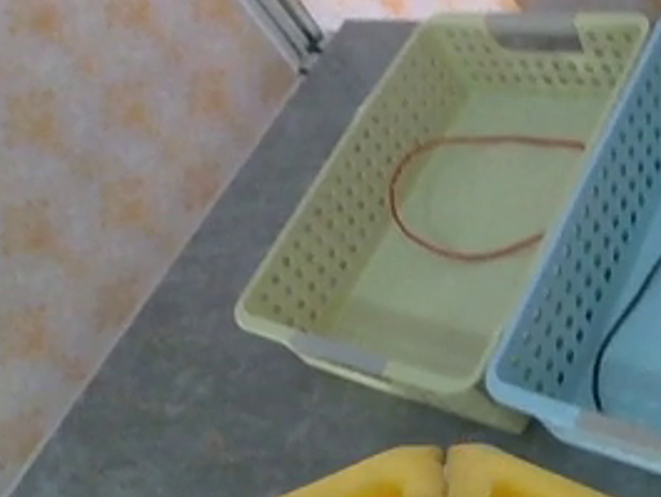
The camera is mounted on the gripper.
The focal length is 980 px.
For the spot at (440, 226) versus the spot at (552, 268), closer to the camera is the spot at (552, 268).
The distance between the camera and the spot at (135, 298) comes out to 979 mm.
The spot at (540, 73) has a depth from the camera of 739 mm.
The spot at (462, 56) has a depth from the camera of 779 mm.
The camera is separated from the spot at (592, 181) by 584 mm.
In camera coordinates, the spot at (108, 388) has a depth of 847 mm.
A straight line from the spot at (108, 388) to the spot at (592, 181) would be 456 mm long.
